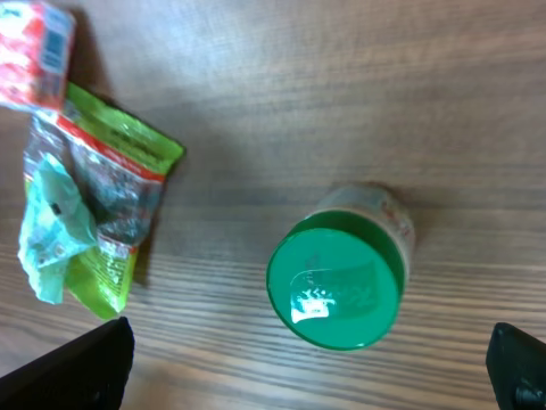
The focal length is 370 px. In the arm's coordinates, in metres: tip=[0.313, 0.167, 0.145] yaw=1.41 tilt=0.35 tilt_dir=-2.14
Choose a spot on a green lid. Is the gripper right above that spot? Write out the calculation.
Green lid: pixel (334, 275)
Spot straight below the gripper: (366, 236)
Error right in the picture ~ -0.012 m
Error up in the picture ~ -0.018 m
Picture right, in the arm's axes = (cos(yaw), sin(yaw)) = (cos(1.41), sin(1.41)) = (0.160, 0.987)
Picture up, in the arm's axes = (-sin(yaw), cos(yaw)) = (-0.987, 0.160)
Move = error right * picture right + error up * picture up = -0.012 * (0.160, 0.987) + (-0.018) * (-0.987, 0.160) = (0.016, -0.015) m
New position = tip + move = (0.313, 0.167) + (0.016, -0.015) = (0.329, 0.152) m
Length of the move = sqrt(0.016**2 + (-0.015)**2) = 0.022 m
Lined up (within 0.02 m)? 0.022 >= 0.02, so no
